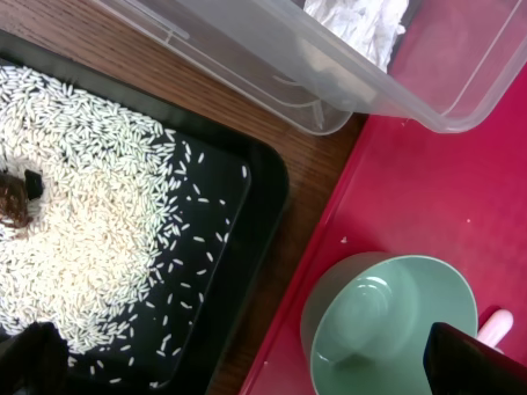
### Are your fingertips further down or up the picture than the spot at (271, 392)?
up

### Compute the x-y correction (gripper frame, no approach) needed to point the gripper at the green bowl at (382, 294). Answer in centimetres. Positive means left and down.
[-10.1, 10.6]

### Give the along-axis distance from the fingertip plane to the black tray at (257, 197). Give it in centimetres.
14.1

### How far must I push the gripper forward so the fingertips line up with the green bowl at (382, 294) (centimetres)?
15.0

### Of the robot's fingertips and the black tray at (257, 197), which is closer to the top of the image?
the black tray at (257, 197)

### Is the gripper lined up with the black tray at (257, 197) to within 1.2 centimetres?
no

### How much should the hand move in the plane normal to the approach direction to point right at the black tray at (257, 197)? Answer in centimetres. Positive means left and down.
[-0.8, 2.3]

